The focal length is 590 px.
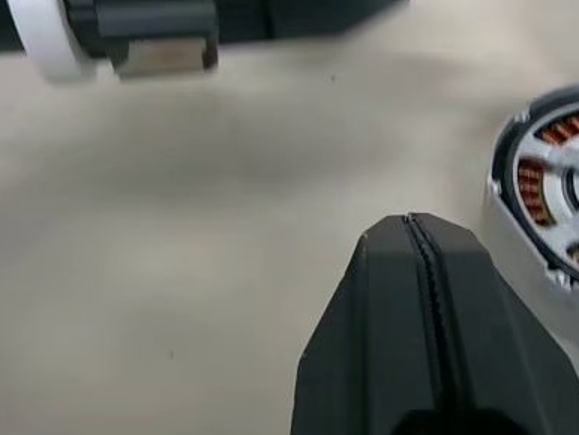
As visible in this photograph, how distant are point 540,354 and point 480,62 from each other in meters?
0.197

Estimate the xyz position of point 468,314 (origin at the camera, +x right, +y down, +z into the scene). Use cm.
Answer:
(2.1, 1.1, 6.7)

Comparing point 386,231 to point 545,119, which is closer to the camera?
point 386,231

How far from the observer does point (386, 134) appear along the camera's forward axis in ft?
0.727

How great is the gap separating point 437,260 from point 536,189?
10.5 cm

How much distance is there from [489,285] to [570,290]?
0.091m

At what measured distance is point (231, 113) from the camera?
24.1 centimetres

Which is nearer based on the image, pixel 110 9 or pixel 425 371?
pixel 425 371

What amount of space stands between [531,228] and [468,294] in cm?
10.0

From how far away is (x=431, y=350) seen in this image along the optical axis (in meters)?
0.065

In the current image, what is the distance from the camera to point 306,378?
0.068 m

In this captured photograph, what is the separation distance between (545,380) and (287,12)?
0.424 feet

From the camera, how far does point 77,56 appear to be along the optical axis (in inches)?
5.54

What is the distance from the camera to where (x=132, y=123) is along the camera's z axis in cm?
24.6

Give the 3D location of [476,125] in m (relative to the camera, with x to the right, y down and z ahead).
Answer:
(0.071, -0.035, 0.218)

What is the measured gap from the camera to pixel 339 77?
24.5 centimetres

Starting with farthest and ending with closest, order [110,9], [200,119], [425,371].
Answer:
[200,119], [110,9], [425,371]

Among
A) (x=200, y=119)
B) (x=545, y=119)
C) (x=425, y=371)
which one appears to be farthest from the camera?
(x=200, y=119)

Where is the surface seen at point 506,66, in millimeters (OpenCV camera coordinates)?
(89, -62, 233)

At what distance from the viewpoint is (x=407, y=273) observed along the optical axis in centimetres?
7.5

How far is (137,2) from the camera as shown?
13.4 centimetres

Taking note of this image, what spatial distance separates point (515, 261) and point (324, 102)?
105 mm

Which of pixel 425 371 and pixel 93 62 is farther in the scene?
pixel 93 62
